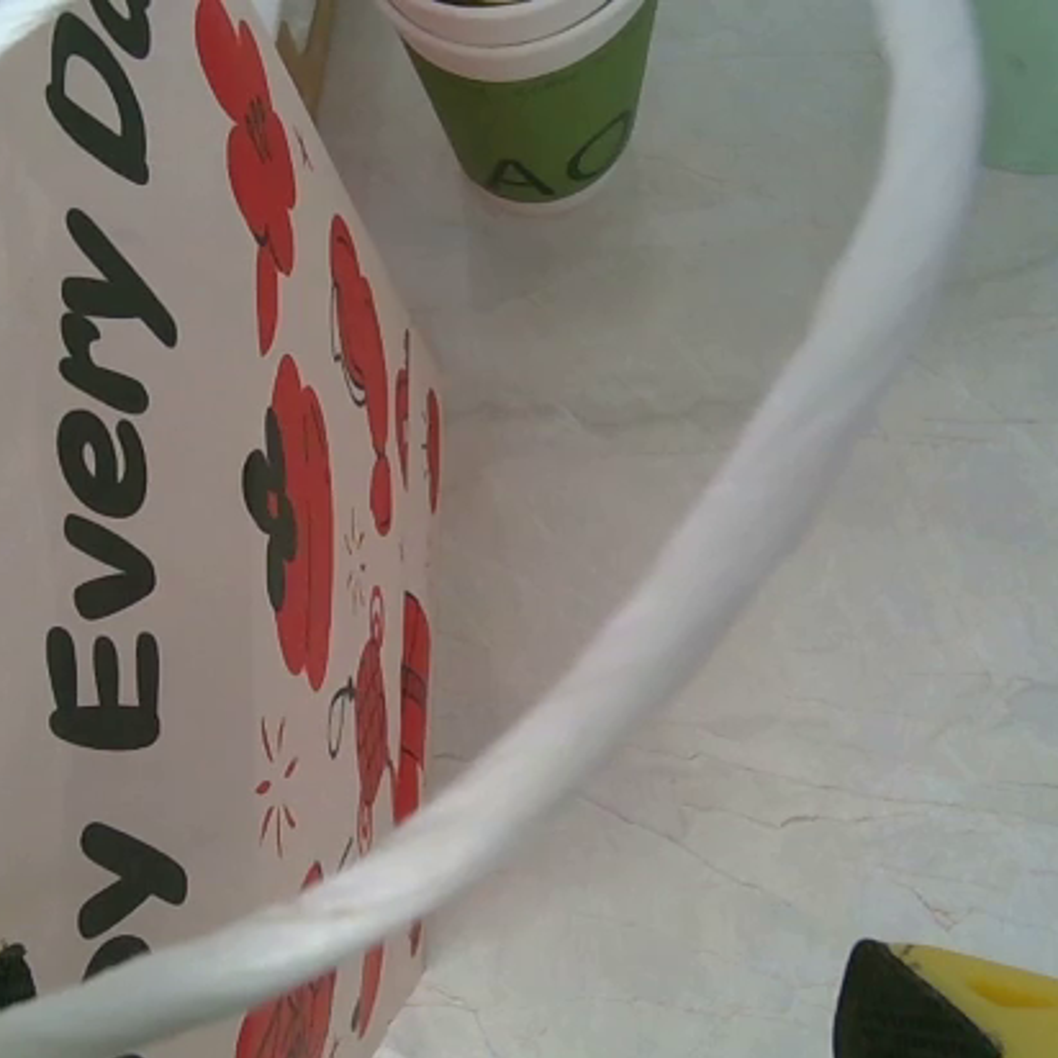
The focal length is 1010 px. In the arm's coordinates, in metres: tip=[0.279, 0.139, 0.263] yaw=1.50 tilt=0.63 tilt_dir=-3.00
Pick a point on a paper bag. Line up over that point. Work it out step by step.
Paper bag: at (178, 514)
Going straight down, the gripper lands at: (550, 840)
Offset right in the picture ≈ -0.032 m
Offset up in the picture ≈ 0.051 m
Picture right, in the arm's axes = (cos(yaw), sin(yaw)) = (cos(1.50), sin(1.50)) = (0.071, 0.997)
Picture up, in the arm's axes = (-sin(yaw), cos(yaw)) = (-0.997, 0.071)
Move = offset right · picture right + offset up · picture up = -0.032 · (0.071, 0.997) + 0.051 · (-0.997, 0.071) = (-0.053, -0.028) m
New position = tip + move = (0.279, 0.139) + (-0.053, -0.028) = (0.226, 0.111) m
Length of the move = √((-0.053)² + (-0.028)²) = 0.060 m
Lined up before the move (within 0.02 m)? 0.060 ≥ 0.02, so no
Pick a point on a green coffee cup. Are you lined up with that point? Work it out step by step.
Green coffee cup: at (527, 106)
Going straight down, the gripper lands at: (550, 840)
Offset right in the picture ≈ 0.003 m
Offset up in the picture ≈ 0.212 m
Picture right, in the arm's axes = (cos(yaw), sin(yaw)) = (cos(1.50), sin(1.50)) = (0.071, 0.997)
Picture up, in the arm's axes = (-sin(yaw), cos(yaw)) = (-0.997, 0.071)
Move = offset right · picture right + offset up · picture up = 0.003 · (0.071, 0.997) + 0.212 · (-0.997, 0.071) = (-0.211, 0.018) m
New position = tip + move = (0.279, 0.139) + (-0.211, 0.018) = (0.068, 0.157) m
Length of the move = √((-0.211)² + 0.018²) = 0.212 m
Lined up (within 0.02 m)? 0.212 ≥ 0.02, so no
